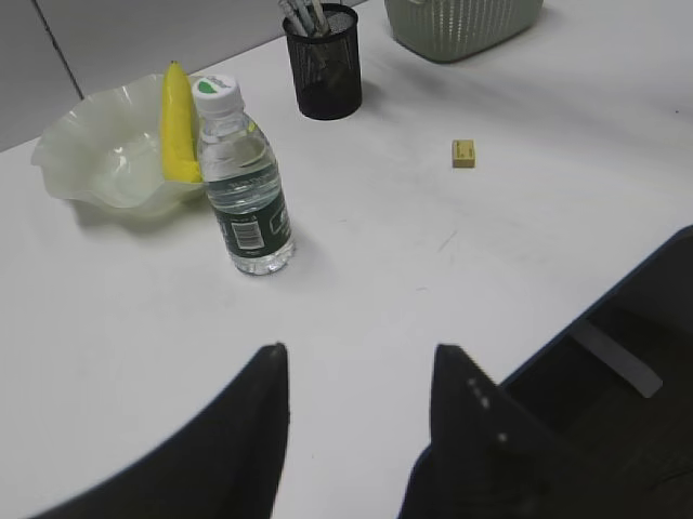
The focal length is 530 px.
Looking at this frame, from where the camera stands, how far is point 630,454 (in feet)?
3.321

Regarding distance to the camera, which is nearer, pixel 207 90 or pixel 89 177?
pixel 207 90

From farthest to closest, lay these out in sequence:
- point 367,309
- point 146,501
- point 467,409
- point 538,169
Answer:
1. point 538,169
2. point 367,309
3. point 467,409
4. point 146,501

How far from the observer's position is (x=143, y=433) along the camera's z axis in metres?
0.375

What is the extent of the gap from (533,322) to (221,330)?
245 millimetres

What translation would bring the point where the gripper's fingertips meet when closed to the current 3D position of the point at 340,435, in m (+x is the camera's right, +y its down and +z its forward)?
(-0.007, 0.097, 0.242)

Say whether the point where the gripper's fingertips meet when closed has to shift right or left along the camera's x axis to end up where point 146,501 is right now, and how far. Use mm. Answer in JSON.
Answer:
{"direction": "left", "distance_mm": 26}

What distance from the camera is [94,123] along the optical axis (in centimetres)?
58.8

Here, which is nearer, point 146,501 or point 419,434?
point 146,501

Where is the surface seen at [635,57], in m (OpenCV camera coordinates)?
(0.350, -0.221, 0.653)

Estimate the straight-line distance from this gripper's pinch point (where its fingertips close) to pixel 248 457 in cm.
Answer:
4.1

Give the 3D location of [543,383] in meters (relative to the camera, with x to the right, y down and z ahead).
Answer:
(0.412, 0.303, 1.126)

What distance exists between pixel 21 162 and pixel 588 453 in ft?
3.444

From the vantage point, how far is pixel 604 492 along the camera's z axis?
0.066m

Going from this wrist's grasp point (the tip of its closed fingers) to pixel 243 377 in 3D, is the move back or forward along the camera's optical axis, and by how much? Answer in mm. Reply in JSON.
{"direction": "back", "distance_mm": 20}

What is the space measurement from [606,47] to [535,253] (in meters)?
0.375

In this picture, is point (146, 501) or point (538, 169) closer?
point (146, 501)

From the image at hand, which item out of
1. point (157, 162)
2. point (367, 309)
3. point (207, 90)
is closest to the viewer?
point (207, 90)

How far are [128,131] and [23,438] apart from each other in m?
0.350

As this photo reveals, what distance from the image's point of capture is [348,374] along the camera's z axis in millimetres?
393

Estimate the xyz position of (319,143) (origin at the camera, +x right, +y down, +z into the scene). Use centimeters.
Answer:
(-3.0, -10.7, 59.1)

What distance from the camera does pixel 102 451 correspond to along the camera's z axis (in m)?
0.369

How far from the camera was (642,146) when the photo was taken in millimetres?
539

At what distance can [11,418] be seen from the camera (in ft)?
1.284

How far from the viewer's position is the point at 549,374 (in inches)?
44.80

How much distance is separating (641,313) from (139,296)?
1157 mm
